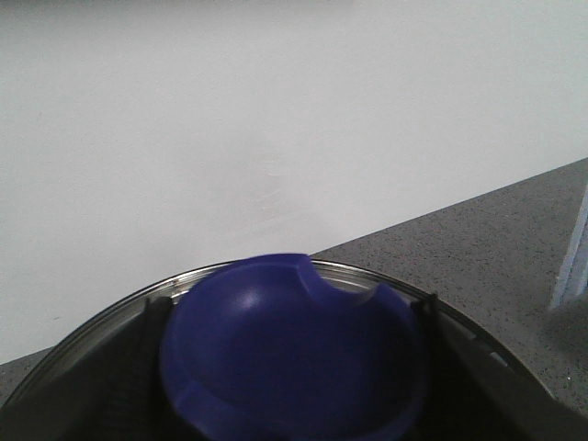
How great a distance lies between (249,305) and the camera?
11.1cm

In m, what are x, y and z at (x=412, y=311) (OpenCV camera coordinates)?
(0.027, 0.025, 0.106)

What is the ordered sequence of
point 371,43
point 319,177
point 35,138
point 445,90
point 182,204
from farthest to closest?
point 445,90 → point 319,177 → point 371,43 → point 182,204 → point 35,138

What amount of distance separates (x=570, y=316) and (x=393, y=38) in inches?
11.11

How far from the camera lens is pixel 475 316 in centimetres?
38.4

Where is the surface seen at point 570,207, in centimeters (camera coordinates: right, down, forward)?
(31.4, 0.6, 52.1)

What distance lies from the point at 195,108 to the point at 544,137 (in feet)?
1.431

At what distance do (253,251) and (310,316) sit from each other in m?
0.323

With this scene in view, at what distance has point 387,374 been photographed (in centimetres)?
9.6

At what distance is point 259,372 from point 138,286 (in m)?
0.317

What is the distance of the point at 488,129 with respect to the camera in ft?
1.678

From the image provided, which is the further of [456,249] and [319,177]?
[456,249]

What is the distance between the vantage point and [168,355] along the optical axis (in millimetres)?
91

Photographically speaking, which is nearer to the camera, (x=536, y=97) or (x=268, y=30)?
(x=268, y=30)

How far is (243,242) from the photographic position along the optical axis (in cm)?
41.8

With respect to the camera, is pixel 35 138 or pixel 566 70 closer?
pixel 35 138

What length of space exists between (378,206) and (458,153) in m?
0.114

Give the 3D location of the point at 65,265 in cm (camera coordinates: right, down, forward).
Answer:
(-17.5, 4.9, 34.9)

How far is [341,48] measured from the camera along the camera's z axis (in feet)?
1.267

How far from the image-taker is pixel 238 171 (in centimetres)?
38.6

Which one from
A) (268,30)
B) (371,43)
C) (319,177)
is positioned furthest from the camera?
(319,177)

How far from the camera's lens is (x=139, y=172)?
34.6cm

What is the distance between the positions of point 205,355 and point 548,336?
35.5 centimetres
